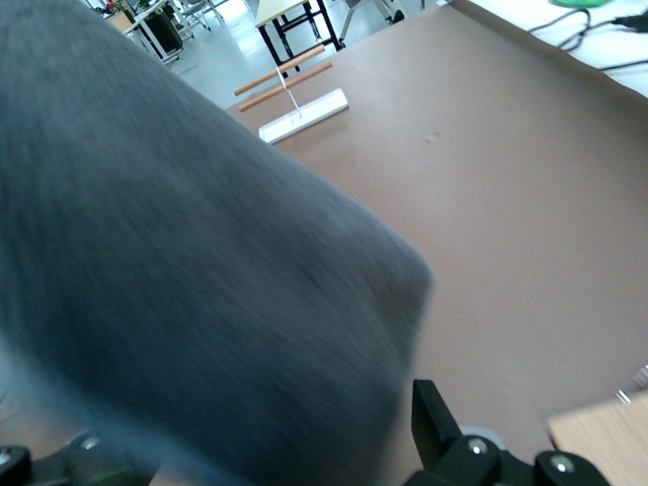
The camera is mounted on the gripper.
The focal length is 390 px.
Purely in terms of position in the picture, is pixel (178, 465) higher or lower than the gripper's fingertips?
lower

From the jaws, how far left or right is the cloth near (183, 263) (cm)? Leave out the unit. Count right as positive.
-3.0

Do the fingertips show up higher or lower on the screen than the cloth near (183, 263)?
lower

